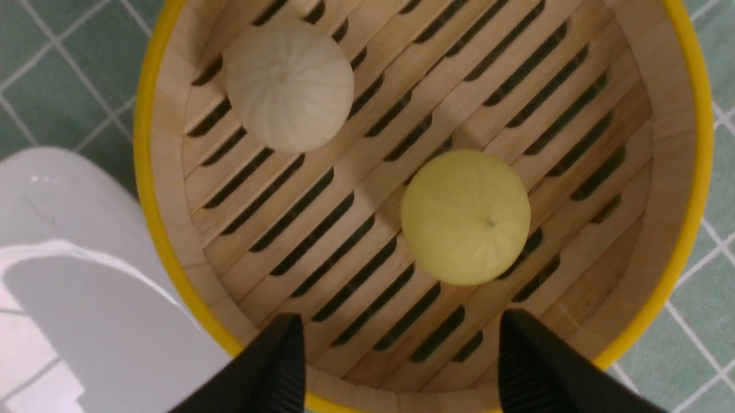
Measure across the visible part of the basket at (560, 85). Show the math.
Physical size ≈ 21.5 cm
Edges: (142, 206), (703, 206)
Size in the image = 703 - 142 = 561 px
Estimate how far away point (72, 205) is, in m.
0.259
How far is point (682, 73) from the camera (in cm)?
20.8
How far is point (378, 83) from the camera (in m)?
0.231
